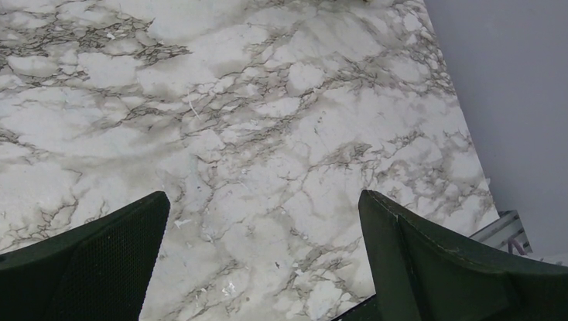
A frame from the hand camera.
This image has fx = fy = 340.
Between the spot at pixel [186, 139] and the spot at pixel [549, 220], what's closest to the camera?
The spot at pixel [186, 139]
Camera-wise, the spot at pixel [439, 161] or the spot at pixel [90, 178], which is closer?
The spot at pixel [90, 178]
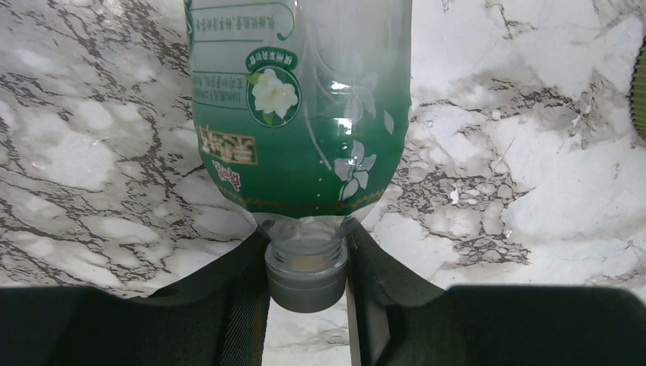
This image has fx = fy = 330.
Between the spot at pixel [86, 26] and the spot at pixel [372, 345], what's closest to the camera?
The spot at pixel [372, 345]
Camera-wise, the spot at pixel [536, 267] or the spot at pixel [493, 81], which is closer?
The spot at pixel [493, 81]
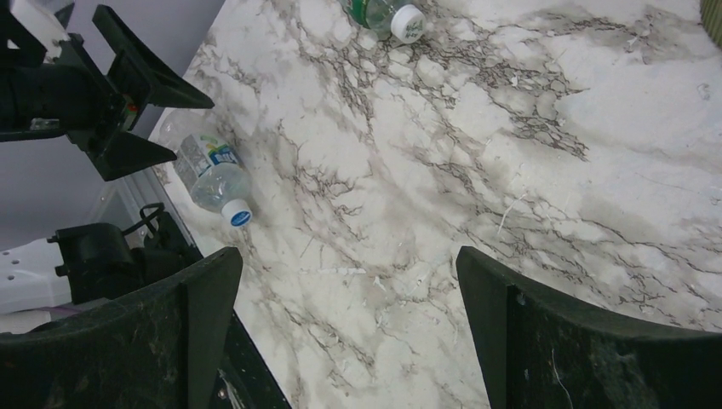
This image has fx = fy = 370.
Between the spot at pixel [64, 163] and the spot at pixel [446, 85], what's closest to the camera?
The spot at pixel [446, 85]
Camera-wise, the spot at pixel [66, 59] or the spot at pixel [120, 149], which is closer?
The spot at pixel [66, 59]
